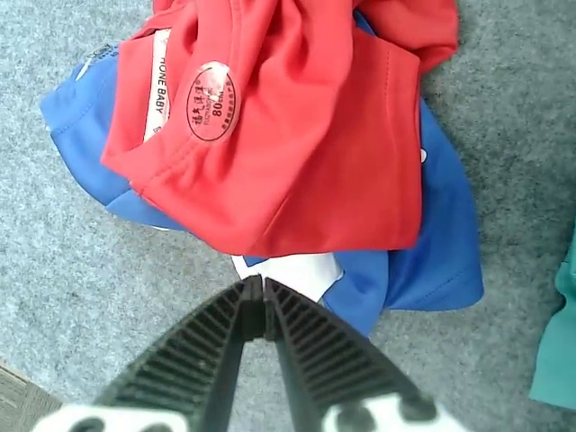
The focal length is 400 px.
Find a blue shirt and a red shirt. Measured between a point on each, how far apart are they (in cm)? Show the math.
Blue shirt: pixel (441, 261), depth ≈ 22.5 cm
Red shirt: pixel (297, 153), depth ≈ 16.8 cm
Offset in the image plane ≈ 9.6 cm
Depth offset = 22.5 − 16.8 = 5.7 cm
Straight-line distance = √(offset in the image plane² + depth offset²) = √(9.6² + 5.7²) = 11.2 cm
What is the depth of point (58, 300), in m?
0.309
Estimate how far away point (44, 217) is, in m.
0.309
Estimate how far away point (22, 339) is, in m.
0.313
